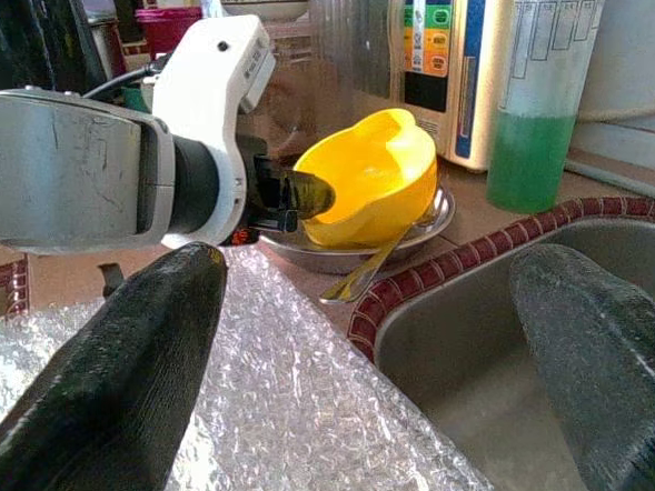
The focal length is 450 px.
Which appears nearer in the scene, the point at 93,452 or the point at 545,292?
the point at 93,452

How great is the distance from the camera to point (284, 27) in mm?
443

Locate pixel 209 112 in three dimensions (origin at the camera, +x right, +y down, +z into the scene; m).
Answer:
(-0.054, -0.061, 0.204)

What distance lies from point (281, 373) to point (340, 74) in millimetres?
353

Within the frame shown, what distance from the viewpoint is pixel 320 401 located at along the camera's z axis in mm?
194

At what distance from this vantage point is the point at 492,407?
383mm

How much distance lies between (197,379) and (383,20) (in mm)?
425

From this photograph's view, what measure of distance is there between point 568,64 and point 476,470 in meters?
0.289

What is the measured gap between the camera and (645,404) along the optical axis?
0.060 meters

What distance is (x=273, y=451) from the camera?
0.572ft

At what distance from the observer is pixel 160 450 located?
6.8 cm

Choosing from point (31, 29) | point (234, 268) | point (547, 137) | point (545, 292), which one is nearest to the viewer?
point (545, 292)

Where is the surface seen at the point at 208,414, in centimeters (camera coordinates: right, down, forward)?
(-5.1, 7.2, 19.2)

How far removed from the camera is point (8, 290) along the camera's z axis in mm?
323

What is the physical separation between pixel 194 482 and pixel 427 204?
0.729 feet

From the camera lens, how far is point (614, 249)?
0.388 m

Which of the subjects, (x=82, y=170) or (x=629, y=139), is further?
(x=629, y=139)

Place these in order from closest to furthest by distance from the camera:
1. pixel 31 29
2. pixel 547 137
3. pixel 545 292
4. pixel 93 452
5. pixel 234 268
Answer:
pixel 93 452 < pixel 545 292 < pixel 234 268 < pixel 547 137 < pixel 31 29

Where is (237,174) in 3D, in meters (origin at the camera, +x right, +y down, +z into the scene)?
(-0.041, -0.032, 0.204)

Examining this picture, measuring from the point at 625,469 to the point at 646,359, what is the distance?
0.017 metres

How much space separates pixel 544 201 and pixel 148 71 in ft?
1.034

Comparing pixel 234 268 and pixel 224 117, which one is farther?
pixel 234 268

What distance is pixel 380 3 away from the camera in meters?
0.416
